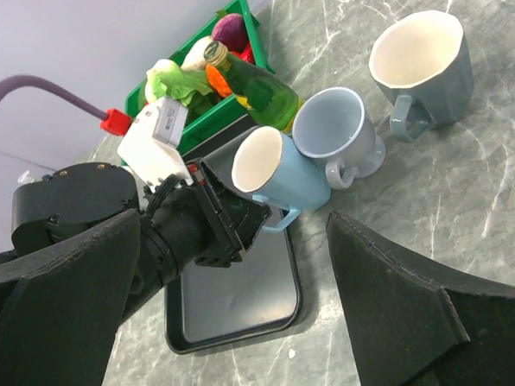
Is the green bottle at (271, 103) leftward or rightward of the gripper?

Should be right.

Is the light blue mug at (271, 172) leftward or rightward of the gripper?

Should be right.

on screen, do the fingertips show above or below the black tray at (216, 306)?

In the photo, the fingertips are above the black tray at (216, 306).

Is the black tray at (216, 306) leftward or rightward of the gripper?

Should be left.

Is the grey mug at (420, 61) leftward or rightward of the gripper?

Should be right.

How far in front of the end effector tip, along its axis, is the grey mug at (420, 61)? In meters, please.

Something like 0.237 m.

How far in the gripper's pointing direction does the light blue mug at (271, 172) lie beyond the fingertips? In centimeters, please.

16.5 cm or so.

